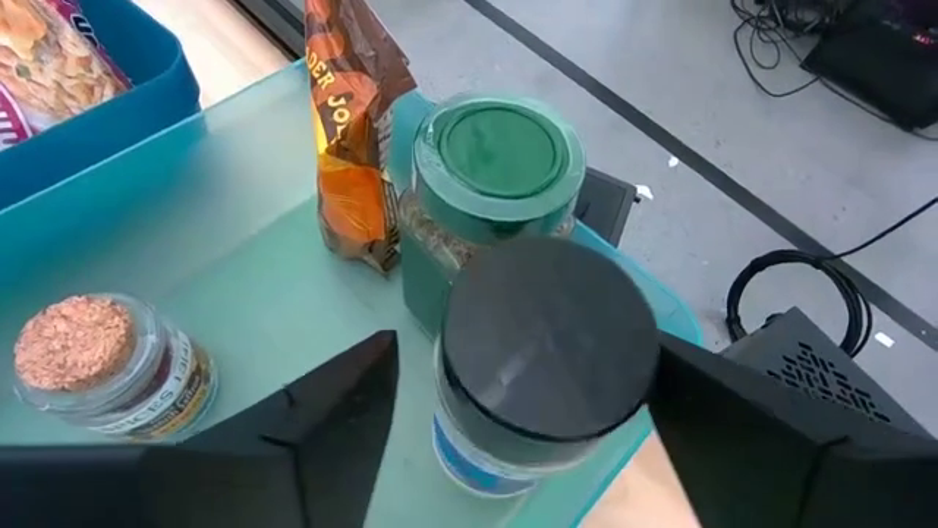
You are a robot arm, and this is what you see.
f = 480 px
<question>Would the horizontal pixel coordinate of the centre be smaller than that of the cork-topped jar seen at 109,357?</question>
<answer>No.</answer>
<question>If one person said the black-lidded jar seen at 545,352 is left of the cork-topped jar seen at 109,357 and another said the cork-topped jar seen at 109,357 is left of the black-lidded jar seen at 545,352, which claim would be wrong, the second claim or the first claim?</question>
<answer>The first claim.</answer>
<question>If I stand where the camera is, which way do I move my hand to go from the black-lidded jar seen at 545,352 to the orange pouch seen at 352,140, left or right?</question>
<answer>Left.</answer>
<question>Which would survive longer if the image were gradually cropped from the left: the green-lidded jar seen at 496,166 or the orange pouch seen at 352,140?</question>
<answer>The green-lidded jar.</answer>
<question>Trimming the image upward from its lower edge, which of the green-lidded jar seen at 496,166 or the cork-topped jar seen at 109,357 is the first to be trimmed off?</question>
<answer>The cork-topped jar.</answer>
